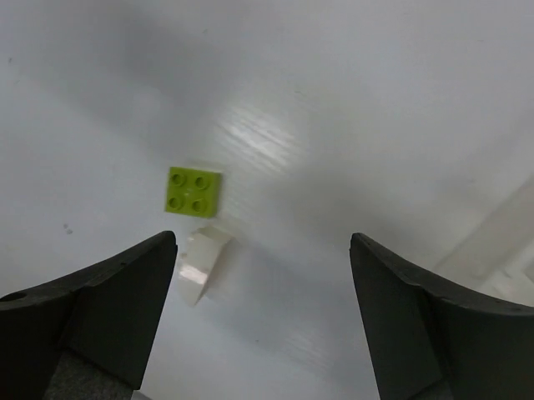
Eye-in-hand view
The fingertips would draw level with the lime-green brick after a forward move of 3 inches.
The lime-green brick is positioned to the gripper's left.
